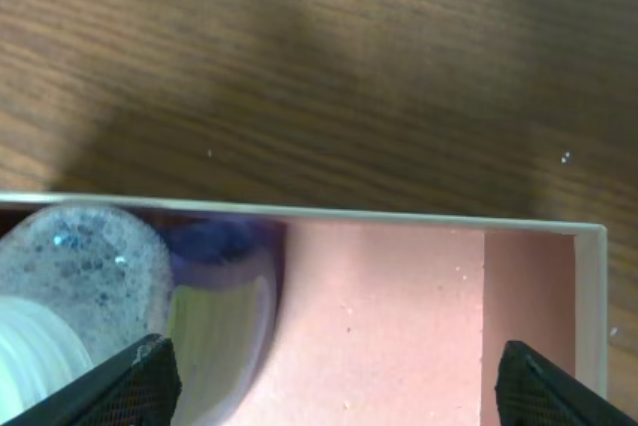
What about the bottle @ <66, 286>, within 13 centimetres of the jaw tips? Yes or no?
yes
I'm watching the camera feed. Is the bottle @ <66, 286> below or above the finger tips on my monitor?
above
